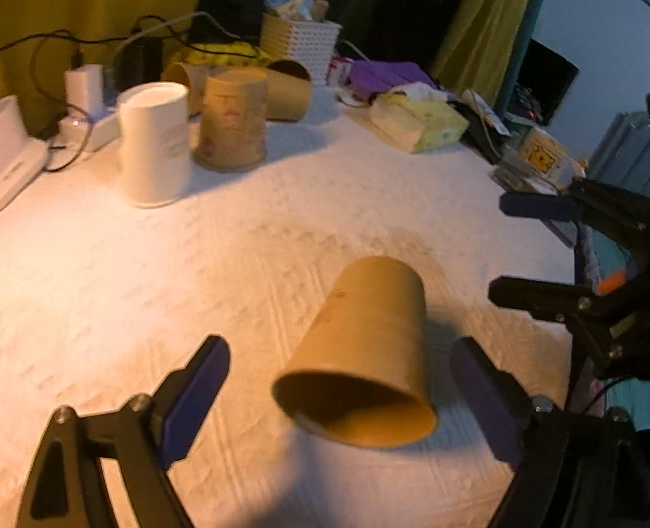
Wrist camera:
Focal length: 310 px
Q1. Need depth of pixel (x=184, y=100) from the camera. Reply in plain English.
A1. The camera is 18.3 cm from pixel (x=184, y=100).

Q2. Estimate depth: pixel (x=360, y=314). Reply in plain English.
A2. 12.3 cm, roughly.

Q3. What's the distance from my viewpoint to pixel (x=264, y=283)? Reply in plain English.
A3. Its depth is about 19.4 cm.

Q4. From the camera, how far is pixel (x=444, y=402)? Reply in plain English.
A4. Pixel (x=444, y=402) sits about 16.7 cm away.

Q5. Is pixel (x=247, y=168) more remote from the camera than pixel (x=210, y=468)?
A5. Yes.

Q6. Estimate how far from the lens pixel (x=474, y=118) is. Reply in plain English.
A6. Maybe 44.0 cm.

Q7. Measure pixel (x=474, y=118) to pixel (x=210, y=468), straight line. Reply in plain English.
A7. About 57.2 cm.

